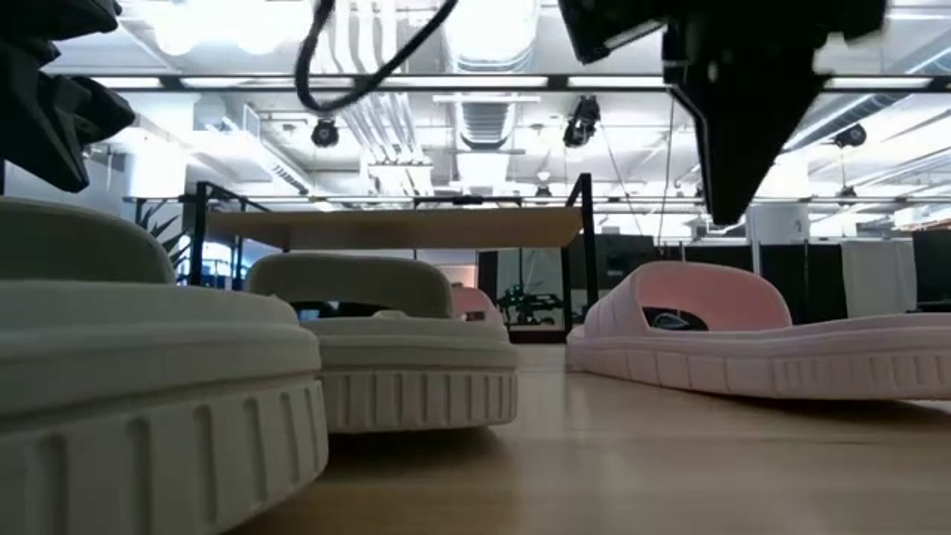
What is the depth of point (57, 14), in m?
0.30
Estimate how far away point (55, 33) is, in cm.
31.2
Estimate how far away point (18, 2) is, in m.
0.28
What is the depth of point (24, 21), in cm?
29.5
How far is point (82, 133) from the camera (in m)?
0.37
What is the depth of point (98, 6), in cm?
30.1
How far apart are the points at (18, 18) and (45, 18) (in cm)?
1.3
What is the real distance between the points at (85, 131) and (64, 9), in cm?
10.3
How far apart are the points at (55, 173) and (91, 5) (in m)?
0.11
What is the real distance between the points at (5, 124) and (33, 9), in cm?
7.4
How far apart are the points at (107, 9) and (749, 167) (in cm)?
39.0
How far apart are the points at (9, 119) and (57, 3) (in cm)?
7.7
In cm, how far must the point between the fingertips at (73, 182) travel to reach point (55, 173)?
0.9
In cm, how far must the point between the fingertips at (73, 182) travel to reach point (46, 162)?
1.5
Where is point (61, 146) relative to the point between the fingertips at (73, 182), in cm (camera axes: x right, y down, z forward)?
-0.4, -2.0, -0.3
